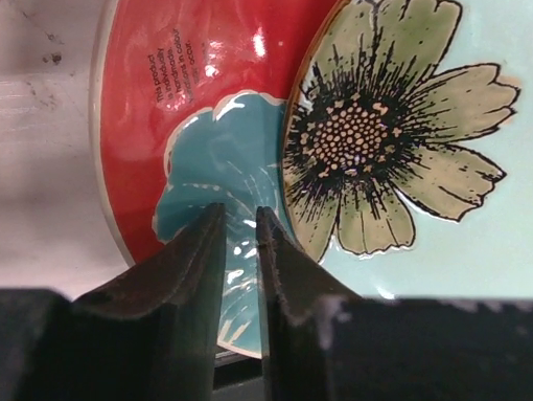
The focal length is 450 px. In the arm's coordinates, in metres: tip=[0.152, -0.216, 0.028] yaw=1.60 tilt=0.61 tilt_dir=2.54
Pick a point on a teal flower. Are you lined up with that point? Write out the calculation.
Teal flower: pixel (223, 166)
Spot straight below the gripper: (238, 210)
Gap right in the picture ≈ -0.005 m
Gap up in the picture ≈ 0.016 m
Picture right, in the arm's axes = (cos(yaw), sin(yaw)) = (cos(1.60), sin(1.60)) = (-0.029, 1.000)
Picture up, in the arm's axes = (-sin(yaw), cos(yaw)) = (-1.000, -0.029)
Move = gap right × picture right + gap up × picture up = -0.005 × (-0.029, 1.000) + 0.016 × (-1.000, -0.029) = (-0.016, -0.005) m
New position = tip + move = (0.152, -0.216) + (-0.016, -0.005) = (0.136, -0.221) m
Length of the move = √((-0.016)² + (-0.005)²) = 0.017 m
Lined up (within 0.02 m)? 0.017 < 0.02, so yes
